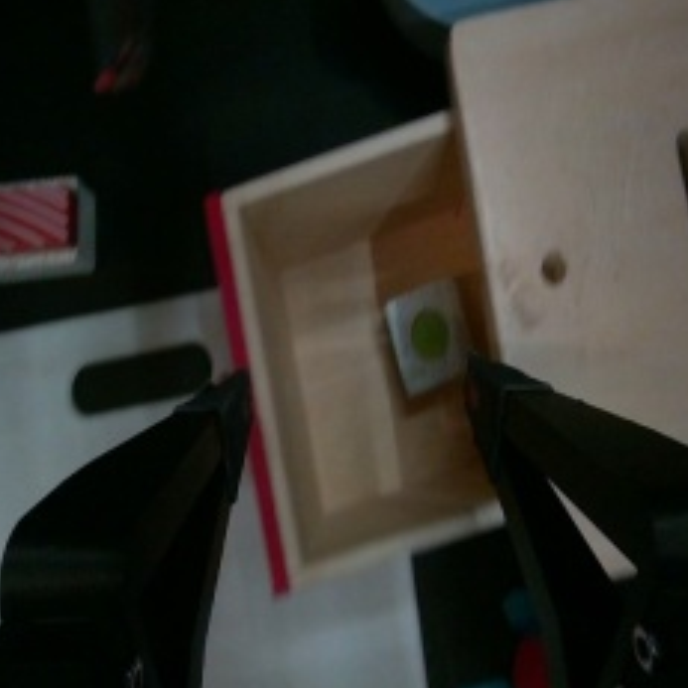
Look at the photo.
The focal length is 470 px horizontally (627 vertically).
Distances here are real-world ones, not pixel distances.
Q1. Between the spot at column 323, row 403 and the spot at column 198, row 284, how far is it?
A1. 8.3 centimetres

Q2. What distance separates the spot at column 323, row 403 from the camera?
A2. 24.3 centimetres

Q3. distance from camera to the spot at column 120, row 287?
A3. 24.9 centimetres

